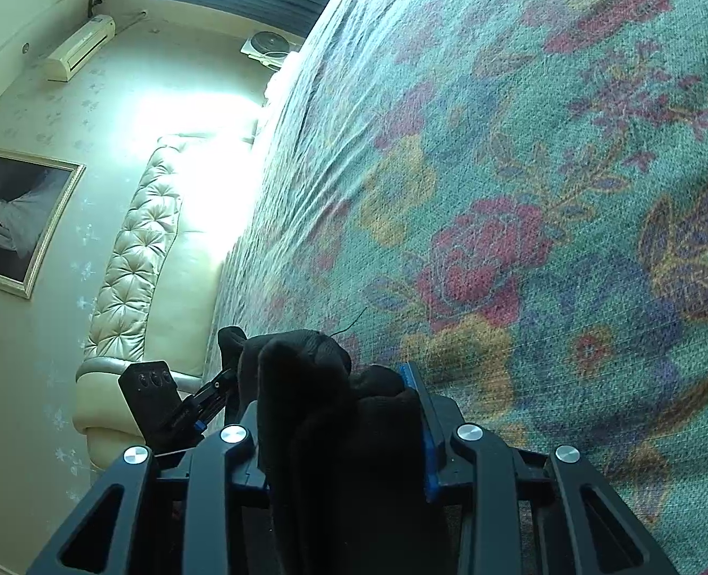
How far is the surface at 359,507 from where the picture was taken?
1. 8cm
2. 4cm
1
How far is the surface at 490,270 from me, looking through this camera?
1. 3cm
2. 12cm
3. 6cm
2
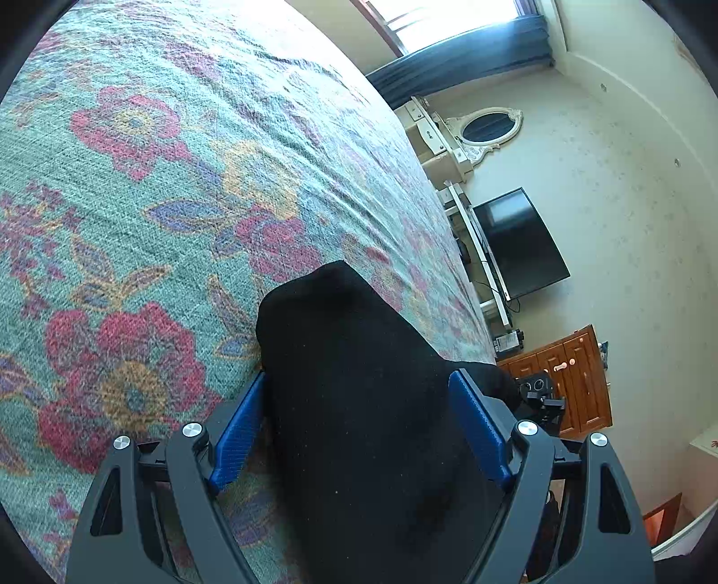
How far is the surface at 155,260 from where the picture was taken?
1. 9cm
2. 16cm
1
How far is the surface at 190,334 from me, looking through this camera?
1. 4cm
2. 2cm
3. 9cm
3
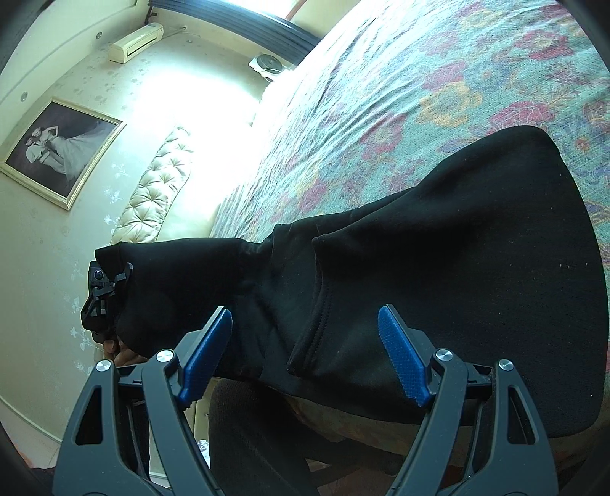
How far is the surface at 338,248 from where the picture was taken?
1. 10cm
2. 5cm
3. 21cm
3
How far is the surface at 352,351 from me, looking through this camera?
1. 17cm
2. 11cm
1
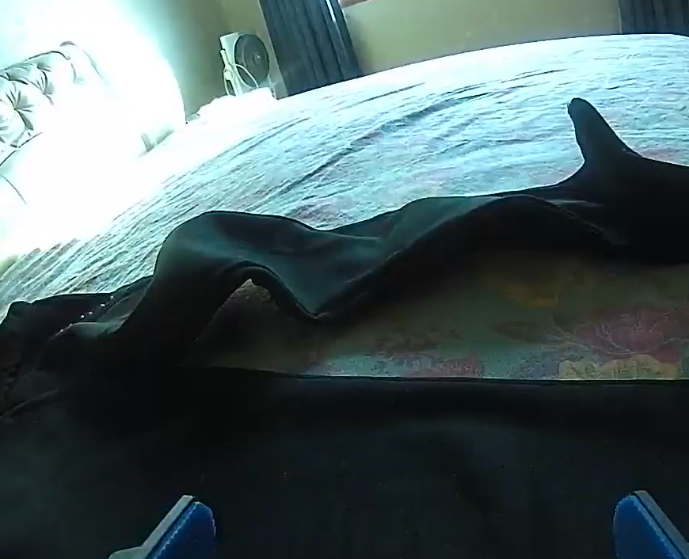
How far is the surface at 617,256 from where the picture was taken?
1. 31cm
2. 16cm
1
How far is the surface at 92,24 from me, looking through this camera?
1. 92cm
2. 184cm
2
